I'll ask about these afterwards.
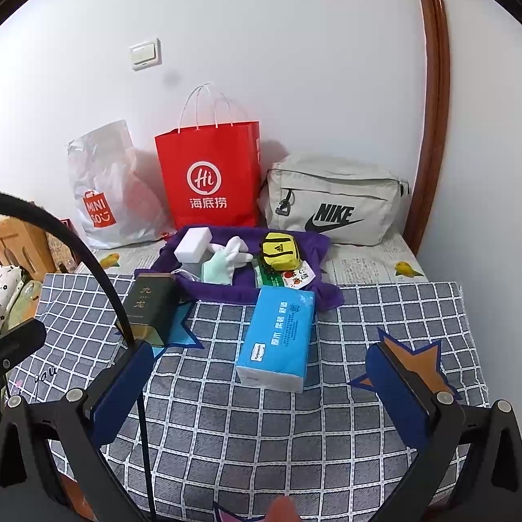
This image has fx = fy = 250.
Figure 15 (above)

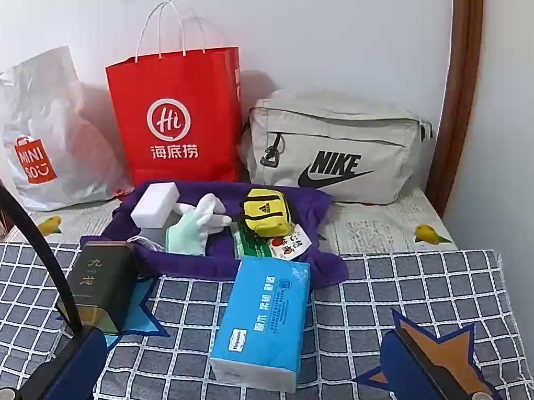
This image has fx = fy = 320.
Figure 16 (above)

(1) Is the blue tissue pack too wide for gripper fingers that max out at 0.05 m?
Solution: yep
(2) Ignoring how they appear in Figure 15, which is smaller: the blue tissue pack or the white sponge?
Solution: the white sponge
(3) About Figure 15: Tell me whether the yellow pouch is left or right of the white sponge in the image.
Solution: right
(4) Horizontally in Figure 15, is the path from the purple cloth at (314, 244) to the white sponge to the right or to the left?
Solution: left
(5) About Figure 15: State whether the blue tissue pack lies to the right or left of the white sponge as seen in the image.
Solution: right
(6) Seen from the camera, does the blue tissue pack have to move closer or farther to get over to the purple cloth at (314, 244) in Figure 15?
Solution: farther
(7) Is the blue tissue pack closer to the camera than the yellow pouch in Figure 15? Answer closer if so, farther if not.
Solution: closer
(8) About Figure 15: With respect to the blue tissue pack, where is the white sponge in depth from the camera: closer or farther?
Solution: farther
